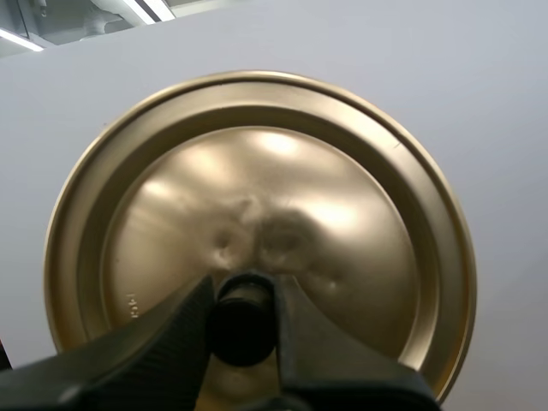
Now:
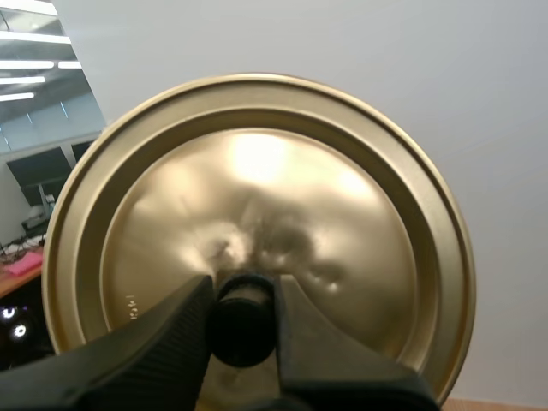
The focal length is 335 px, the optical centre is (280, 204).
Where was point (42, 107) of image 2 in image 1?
out of view
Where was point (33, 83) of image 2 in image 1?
out of view
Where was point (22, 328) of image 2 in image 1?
out of view
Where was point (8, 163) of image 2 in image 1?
out of view
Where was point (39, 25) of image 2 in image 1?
out of view
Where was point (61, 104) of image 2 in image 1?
out of view
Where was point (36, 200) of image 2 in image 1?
out of view
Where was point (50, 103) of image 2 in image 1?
out of view
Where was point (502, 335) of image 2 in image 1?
out of view
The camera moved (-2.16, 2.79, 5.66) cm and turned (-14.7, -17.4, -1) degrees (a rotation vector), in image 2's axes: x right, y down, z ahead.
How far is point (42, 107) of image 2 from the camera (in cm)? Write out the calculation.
In image 1: out of view, so can't triangulate
Estimated depth ≈ 309.7 cm
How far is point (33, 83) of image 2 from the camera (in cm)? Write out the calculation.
In image 1: out of view, so can't triangulate
Estimated depth ≈ 303.1 cm
